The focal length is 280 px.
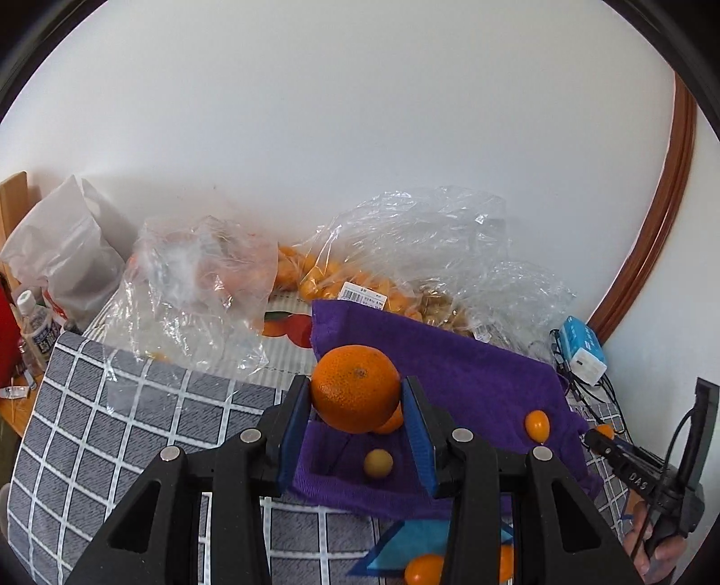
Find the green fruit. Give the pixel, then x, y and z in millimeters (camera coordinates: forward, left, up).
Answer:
[378,464], at (190, -18, -117)

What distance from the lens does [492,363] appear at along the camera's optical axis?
0.330 meters

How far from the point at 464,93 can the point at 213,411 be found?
474 mm

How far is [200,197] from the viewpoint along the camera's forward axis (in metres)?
0.346

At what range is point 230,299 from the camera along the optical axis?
0.819ft

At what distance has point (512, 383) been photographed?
32.8 cm

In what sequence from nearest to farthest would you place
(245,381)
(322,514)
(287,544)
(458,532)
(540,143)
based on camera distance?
1. (458,532)
2. (287,544)
3. (322,514)
4. (245,381)
5. (540,143)

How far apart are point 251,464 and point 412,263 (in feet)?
1.140

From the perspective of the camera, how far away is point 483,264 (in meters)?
0.384

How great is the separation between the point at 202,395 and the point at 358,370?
16.8cm

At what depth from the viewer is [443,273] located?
0.389 metres

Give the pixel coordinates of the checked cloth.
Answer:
(90, 441)

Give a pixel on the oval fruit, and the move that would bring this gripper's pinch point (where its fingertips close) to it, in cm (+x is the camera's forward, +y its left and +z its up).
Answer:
[537,425], offset (12.5, -21.4, -10.0)

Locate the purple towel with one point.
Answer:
(477, 383)

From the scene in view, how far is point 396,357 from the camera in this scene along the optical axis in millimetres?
310

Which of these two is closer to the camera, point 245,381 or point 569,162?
point 245,381

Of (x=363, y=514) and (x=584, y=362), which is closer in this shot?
(x=363, y=514)

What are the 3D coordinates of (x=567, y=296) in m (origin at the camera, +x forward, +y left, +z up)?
(0.343, -0.334, 0.024)

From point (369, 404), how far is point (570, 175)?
0.512m

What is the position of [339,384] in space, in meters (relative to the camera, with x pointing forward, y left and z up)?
(0.106, 0.006, -0.029)

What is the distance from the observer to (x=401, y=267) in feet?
1.227
